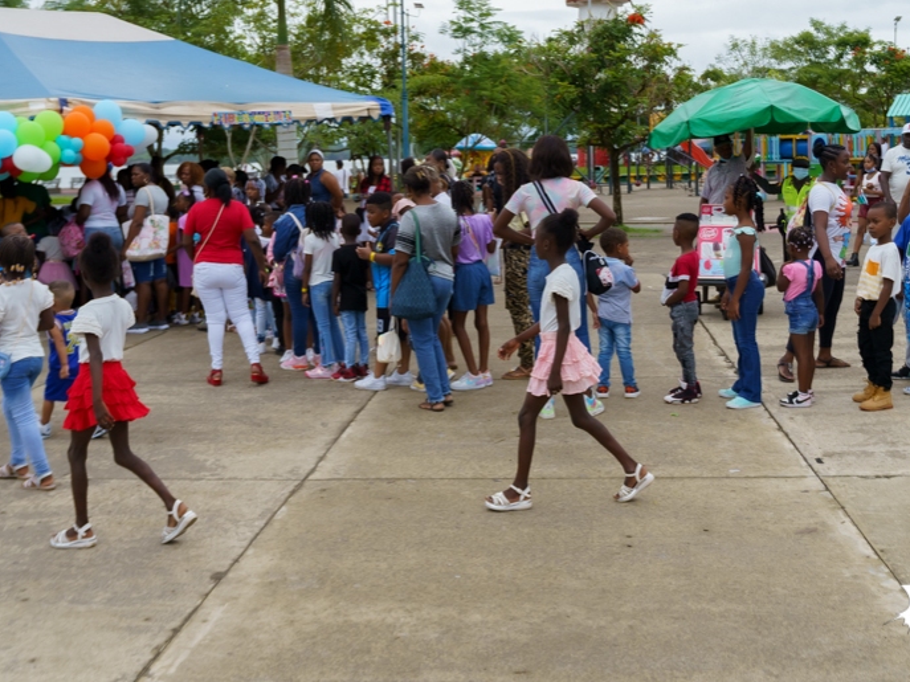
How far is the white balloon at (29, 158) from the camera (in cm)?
983.6
